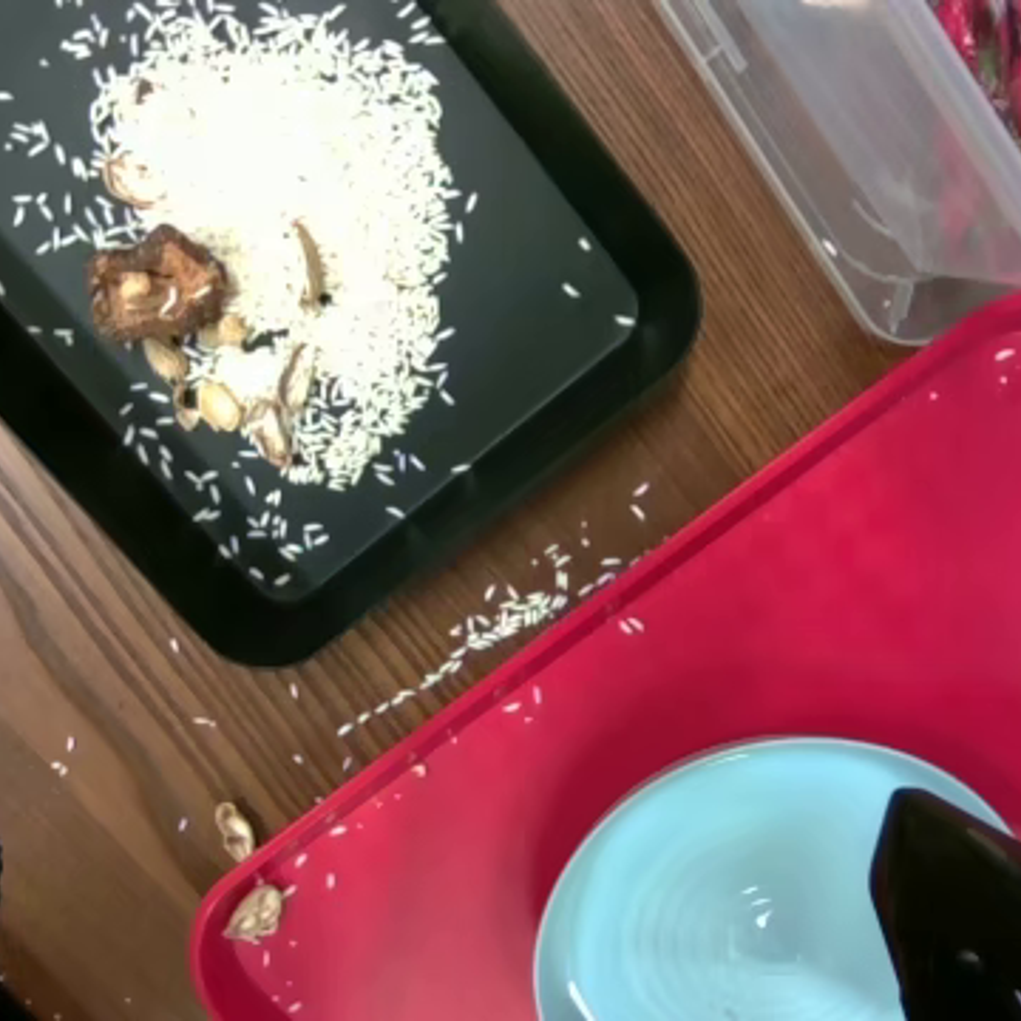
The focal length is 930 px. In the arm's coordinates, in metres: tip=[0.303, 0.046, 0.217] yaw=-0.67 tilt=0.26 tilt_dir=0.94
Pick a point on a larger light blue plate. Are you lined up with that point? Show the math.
Larger light blue plate: pixel (707, 923)
Where the gripper would land: (441, 481)
Error right in the picture ≈ 0.104 m
Error up in the picture ≈ -0.170 m
Picture right, in the arm's axes = (cos(yaw), sin(yaw)) = (cos(-0.67), sin(-0.67)) = (0.784, -0.621)
Picture up, in the arm's axes = (-sin(yaw), cos(yaw)) = (0.621, 0.784)
Move = error right · picture right + error up · picture up = 0.104 · (0.784, -0.621) + (-0.170) · (0.621, 0.784) = (-0.024, -0.198) m
Goal = tip + move = (0.303, 0.046) + (-0.024, -0.198) = (0.279, -0.152) m
Distance to move = √((-0.024)² + (-0.198)²) = 0.199 m
Lined up (within 0.02 m)? 0.199 ≥ 0.02, so no
